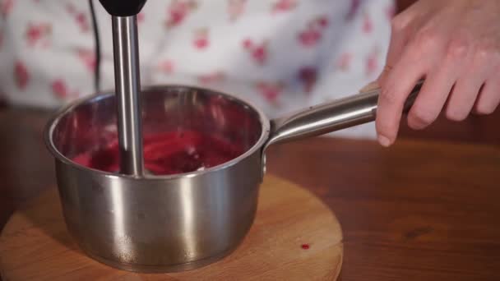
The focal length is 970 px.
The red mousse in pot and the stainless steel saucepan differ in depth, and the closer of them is the stainless steel saucepan.
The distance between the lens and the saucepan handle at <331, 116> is 693mm.
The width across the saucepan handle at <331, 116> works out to 20mm.
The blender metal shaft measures 16mm across.
